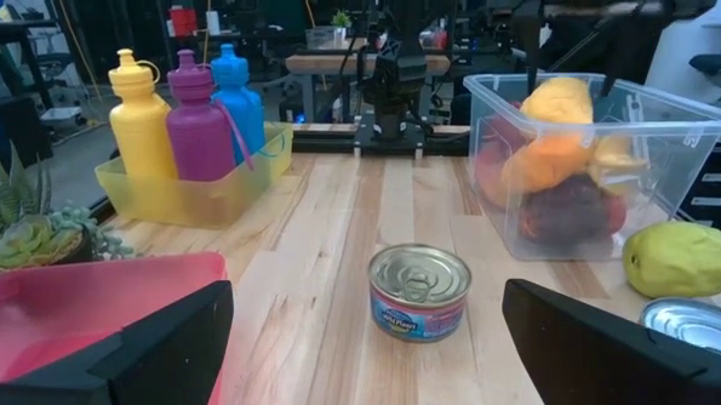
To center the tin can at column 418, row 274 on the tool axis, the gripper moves 5.6 centimeters right and 10.1 centimeters down.
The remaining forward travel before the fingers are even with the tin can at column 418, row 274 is 20.3 centimeters.
